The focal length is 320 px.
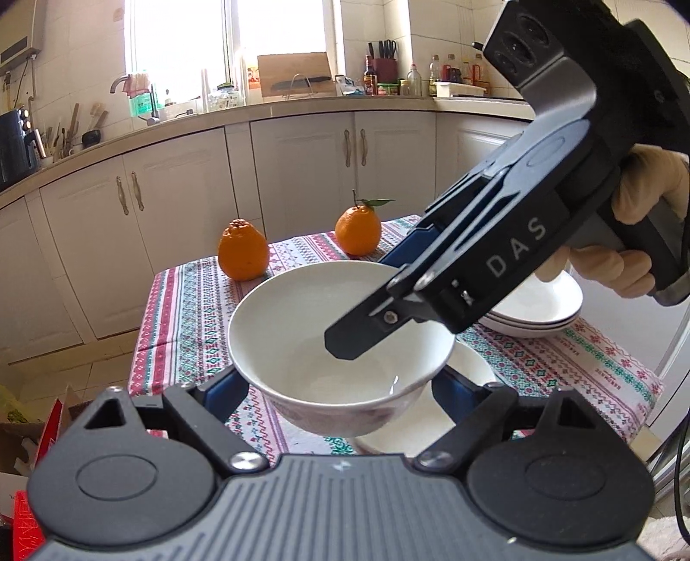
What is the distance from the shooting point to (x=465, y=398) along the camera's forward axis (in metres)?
0.11

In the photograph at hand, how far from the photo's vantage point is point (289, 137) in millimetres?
1021

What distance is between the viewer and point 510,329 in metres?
0.31

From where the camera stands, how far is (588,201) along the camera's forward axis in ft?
0.21

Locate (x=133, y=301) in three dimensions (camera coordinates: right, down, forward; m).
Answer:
(-0.818, 0.044, 1.068)

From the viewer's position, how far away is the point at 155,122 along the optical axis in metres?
1.05

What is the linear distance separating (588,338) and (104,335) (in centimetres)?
151.5

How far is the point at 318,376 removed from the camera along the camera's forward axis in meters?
0.18

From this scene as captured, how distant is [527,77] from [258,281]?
1.448 feet

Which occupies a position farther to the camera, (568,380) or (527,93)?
(568,380)

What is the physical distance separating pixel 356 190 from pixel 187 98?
0.97 m

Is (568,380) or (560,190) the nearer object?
(560,190)

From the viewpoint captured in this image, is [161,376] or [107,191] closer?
[161,376]

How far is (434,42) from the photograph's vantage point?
1.19m

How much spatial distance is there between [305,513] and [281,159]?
114.3 cm

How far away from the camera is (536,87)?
0.11 meters

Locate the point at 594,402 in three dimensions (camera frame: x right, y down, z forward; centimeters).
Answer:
(25.7, 11.4, 23.7)
